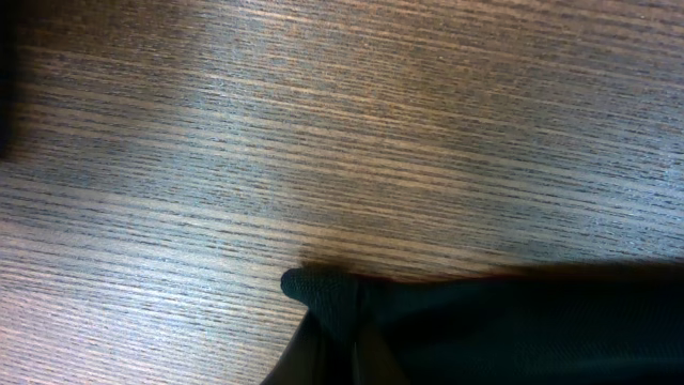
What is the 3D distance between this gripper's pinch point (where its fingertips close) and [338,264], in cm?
1.4

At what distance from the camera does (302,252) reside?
0.10 m

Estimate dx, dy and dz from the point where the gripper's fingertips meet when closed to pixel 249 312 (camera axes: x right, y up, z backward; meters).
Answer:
(-0.026, -0.001, -0.006)

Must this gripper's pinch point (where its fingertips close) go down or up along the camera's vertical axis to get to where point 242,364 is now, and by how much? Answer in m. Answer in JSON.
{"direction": "down", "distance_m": 0.019}

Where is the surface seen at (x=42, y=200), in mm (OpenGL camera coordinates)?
(-83, -2, -95)

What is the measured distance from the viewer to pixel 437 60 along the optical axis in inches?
3.15

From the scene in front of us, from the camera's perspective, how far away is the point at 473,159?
86mm

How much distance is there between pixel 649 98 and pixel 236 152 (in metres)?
0.10

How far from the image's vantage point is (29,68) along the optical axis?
0.09m

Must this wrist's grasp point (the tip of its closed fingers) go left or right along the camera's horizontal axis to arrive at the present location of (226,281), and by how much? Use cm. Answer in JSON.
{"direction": "left", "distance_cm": 3.2}

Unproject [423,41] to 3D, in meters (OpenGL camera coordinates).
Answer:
(0.018, 0.035, -0.079)

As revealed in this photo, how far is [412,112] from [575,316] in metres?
0.07

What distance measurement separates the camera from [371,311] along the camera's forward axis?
0.10 meters

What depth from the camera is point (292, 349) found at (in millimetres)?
67

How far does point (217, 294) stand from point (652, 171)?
4.65 inches

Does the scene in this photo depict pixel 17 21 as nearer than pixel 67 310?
Yes

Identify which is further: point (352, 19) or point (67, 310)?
point (67, 310)

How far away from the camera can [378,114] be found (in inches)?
3.31

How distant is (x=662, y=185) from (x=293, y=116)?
0.09 meters

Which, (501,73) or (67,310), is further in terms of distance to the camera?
(67,310)

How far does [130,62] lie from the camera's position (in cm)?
8.4

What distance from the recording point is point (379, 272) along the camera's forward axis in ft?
0.31

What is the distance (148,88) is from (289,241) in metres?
0.05

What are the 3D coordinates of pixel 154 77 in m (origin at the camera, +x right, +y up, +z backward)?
(-0.046, 0.028, -0.084)

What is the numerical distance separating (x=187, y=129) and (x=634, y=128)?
0.11 metres
